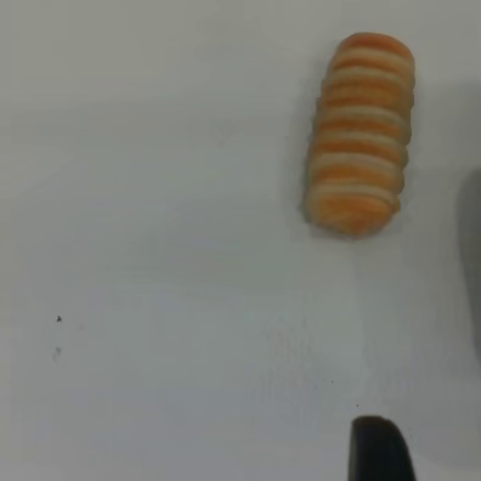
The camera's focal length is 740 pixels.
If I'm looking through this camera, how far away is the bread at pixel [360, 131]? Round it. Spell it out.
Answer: nineteen inches
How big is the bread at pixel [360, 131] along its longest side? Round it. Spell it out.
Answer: five inches
